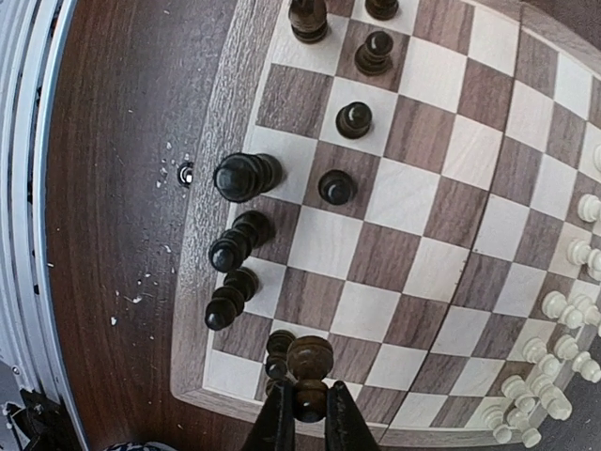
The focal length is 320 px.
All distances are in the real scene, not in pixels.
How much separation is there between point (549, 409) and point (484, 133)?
177 mm

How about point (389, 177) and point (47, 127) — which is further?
point (47, 127)

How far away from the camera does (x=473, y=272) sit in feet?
0.49

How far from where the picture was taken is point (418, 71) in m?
0.13

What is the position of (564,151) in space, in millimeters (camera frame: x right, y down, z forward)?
(143, -39, 132)

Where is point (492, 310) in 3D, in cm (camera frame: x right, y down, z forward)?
(10.5, 4.9, 15.3)

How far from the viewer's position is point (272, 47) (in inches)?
5.19

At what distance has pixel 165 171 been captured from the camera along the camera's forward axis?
171 mm

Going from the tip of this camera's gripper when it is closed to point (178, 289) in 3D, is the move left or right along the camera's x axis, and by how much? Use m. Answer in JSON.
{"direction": "left", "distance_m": 0.069}

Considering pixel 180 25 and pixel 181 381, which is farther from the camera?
pixel 181 381

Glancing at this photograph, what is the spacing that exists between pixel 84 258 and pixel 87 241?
1.4 cm

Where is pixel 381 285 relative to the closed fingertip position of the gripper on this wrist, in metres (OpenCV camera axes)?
(0.036, -0.024, 0.060)

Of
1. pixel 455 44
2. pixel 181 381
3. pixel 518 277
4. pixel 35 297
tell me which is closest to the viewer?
pixel 455 44

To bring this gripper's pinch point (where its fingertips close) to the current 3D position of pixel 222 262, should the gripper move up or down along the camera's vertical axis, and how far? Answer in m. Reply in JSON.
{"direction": "up", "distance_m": 0.041}

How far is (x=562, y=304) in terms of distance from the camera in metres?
0.14

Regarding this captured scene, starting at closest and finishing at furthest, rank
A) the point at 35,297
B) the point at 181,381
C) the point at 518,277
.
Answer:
the point at 518,277 < the point at 181,381 < the point at 35,297

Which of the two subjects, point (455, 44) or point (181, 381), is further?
point (181, 381)

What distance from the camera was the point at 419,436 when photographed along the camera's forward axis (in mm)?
175

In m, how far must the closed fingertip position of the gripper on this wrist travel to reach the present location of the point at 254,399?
0.10

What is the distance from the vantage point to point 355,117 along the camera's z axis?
112 millimetres

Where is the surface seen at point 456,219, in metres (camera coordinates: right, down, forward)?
(0.074, -0.002, 0.144)

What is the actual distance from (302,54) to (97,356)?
0.26m

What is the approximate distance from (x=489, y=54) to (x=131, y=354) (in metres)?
0.30

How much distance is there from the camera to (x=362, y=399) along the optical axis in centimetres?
16.8

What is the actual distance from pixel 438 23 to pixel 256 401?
23.0cm

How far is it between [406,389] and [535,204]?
0.13 meters

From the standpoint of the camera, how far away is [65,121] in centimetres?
16.7
